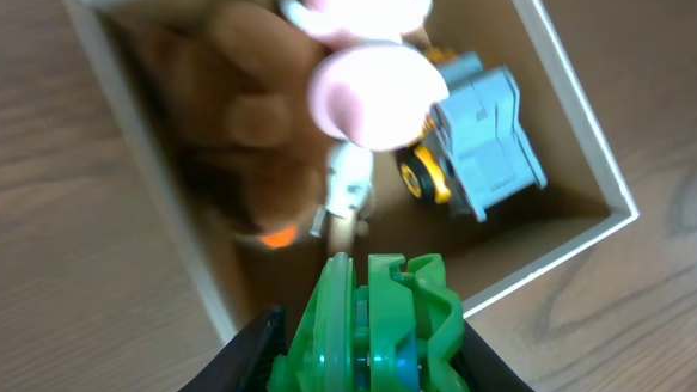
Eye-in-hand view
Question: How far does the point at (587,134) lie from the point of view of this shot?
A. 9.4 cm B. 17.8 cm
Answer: B

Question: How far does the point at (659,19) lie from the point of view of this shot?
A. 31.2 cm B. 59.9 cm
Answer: A

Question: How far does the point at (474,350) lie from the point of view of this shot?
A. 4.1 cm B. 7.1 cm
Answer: B

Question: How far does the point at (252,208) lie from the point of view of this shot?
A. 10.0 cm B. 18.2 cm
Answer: B

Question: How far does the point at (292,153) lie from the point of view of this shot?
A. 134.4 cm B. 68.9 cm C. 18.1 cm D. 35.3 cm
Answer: C

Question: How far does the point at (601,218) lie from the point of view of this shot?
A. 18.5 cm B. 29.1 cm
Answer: A

